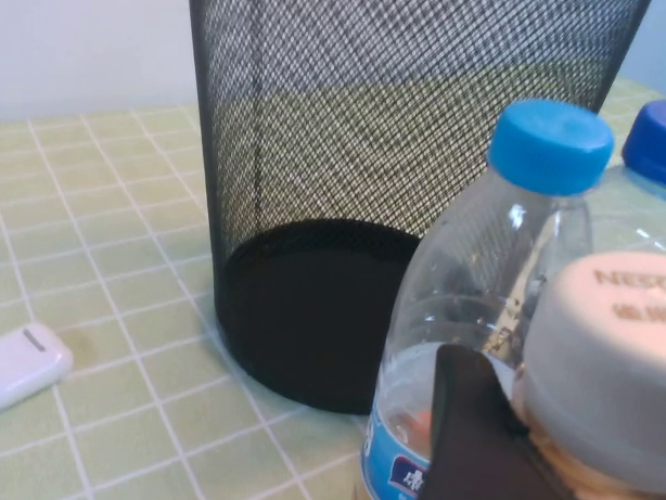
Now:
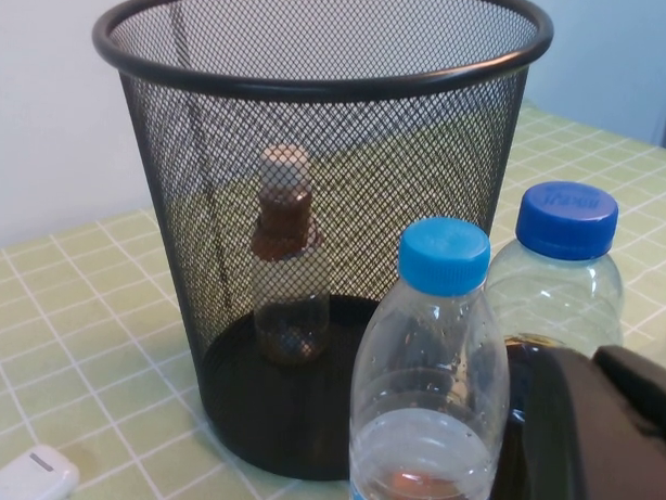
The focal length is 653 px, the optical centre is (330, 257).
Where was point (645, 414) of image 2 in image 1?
on the gripper
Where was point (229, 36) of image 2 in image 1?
out of view
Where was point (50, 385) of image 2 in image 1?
[57, 265]
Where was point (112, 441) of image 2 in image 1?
[113, 333]
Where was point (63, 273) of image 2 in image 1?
[88, 156]
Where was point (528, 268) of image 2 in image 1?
[630, 198]
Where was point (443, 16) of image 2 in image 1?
out of view
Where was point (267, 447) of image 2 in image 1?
[278, 365]
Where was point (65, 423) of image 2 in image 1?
[67, 306]
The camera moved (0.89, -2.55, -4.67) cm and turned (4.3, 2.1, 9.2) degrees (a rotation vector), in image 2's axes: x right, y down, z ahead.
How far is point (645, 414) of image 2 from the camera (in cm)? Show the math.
In image 1: it moves with the camera, so can't triangulate
Depth ~ 8.6 cm
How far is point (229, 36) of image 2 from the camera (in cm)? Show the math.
In image 1: out of view, so can't triangulate
Depth ~ 43.5 cm
